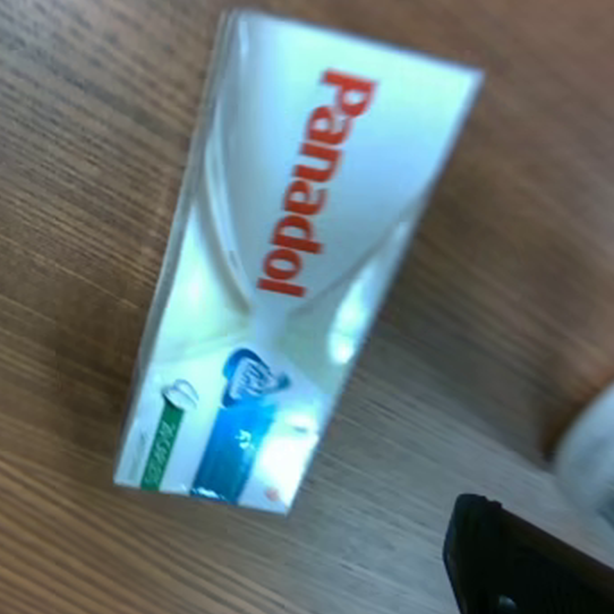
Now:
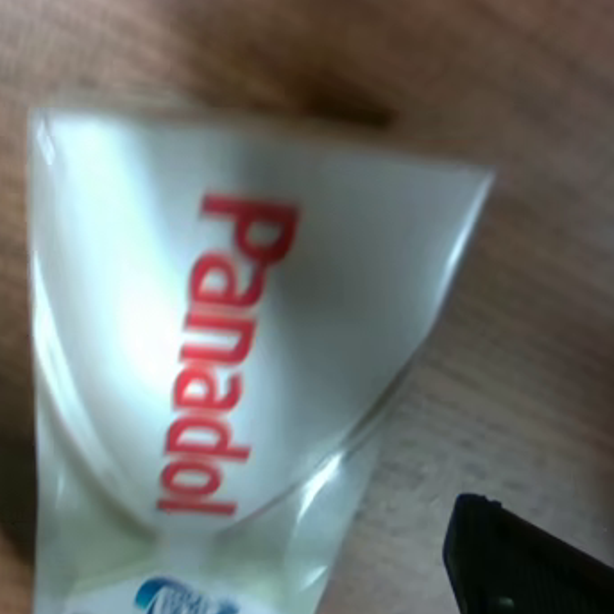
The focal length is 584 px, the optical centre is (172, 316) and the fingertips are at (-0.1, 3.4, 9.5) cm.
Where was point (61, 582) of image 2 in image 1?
[174, 350]
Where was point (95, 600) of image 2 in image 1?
[196, 367]
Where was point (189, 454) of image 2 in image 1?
[286, 245]
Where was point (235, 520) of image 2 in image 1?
[304, 301]
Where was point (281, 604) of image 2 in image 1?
[317, 377]
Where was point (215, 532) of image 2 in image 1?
[289, 310]
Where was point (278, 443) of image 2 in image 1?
[341, 241]
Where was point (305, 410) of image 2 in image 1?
[360, 218]
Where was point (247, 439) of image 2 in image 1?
[323, 237]
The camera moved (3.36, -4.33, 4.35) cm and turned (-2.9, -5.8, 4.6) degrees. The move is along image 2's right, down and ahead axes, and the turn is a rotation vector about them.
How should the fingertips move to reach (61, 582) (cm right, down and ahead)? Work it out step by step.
Same point in image 1: (174, 350)
Lens distortion: small
Corrected for the turn = (174, 350) rotated by (2.9, 5.8, -4.6) degrees = (235, 318)
Parallax in y = 318 - 582 = -264 px
Pixels from centre = 318 - 316 = 2 px
Depth = (focal length * move down - pixels from centre * move ahead) / parallax = (584 * (-4.33) - 2 * 4.35) / (-264) = (-2528.72 - 8.7) / (-264) = -2537.42 / (-264) = 9.6 cm
Right of the camera = (x - centre x) * depth / focal length = (61 - 172) * 9.6 / 584 = -1.8 cm
Down from the camera = (y - centre y) * depth / focal length = (582 - 316) * 9.6 / 584 = 4.4 cm
From the fingertips = (right, down, depth) - fingertips = (-1.8, 4.4, 9.6) - (-0.1, 3.4, 9.5) = (-1.7, 1.0, 0.1) cm
Between the fingers? maybe
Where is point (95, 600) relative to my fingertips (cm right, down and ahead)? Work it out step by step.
Same point in image 1: (196, 367)
Lens distortion: small
Corrected for the turn = (196, 367) rotated by (2.9, 5.8, -4.6) degrees = (258, 333)
Parallax in y = 333 - 600 = -267 px
Pixels from centre = 333 - 316 = 17 px
Depth = (focal length * move down - pixels from centre * move ahead) / parallax = (584 * (-4.33) - 17 * 4.35) / (-267) = (-2528.72 - 73.95) / (-267) = -2602.67 / (-267) = 9.7 cm
Right of the camera = (x - centre x) * depth / focal length = (95 - 172) * 9.7 / 584 = -1.3 cm
Down from the camera = (y - centre y) * depth / focal length = (600 - 316) * 9.7 / 584 = 4.7 cm
From the fingertips = (right, down, depth) - fingertips = (-1.3, 4.7, 9.7) - (-0.1, 3.4, 9.5) = (-1.2, 1.3, 0.2) cm
Between the fingers? maybe
